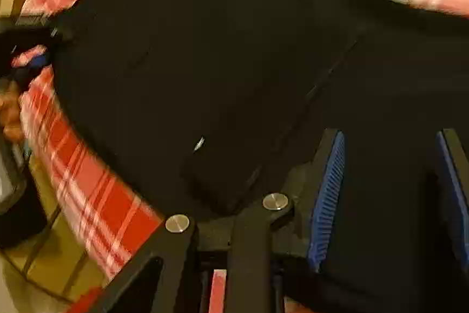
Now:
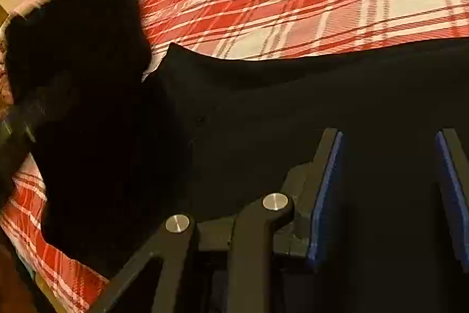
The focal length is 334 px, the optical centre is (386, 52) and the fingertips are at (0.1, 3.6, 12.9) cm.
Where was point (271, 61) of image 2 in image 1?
[427, 11]
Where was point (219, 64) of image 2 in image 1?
out of view
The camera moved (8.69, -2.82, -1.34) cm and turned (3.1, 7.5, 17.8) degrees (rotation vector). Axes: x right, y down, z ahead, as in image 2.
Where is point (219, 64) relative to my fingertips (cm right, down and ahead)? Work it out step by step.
In image 1: out of view, so can't triangulate
Depth by eye ≈ 25.8 cm
Right of the camera ≈ -14.2 cm
Down from the camera ≈ 1.0 cm
Offset = (right, down, depth) − fingertips = (-14.2, 1.0, 25.8) − (0.1, 3.6, 12.9) = (-14.3, -2.6, 12.9) cm
If I closed now, would that point be between the fingertips? no
